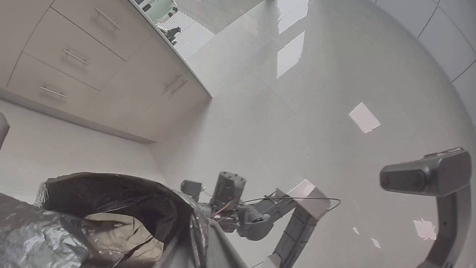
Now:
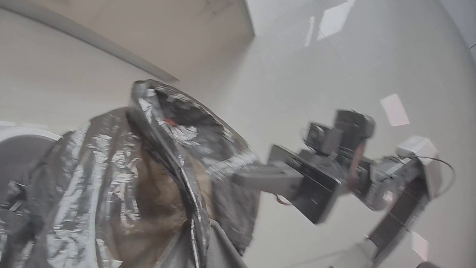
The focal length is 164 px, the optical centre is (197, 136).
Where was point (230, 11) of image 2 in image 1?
[185, 86]
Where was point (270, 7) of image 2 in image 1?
[221, 69]
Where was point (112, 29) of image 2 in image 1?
[97, 115]
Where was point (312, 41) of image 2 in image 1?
[258, 91]
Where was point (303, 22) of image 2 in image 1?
[249, 77]
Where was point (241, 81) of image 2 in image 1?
[205, 137]
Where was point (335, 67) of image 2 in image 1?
[279, 110]
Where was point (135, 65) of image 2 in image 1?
[119, 136]
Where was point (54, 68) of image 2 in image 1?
[60, 152]
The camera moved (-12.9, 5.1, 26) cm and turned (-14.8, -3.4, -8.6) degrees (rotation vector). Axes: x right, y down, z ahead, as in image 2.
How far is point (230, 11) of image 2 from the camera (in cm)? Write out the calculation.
Match in image 1: (185, 86)
Lens distortion: too large to triangulate
Depth ≈ 77.8 cm
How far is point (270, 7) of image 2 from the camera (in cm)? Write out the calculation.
Match in image 1: (221, 69)
Lens distortion: too large to triangulate
Depth ≈ 97.2 cm
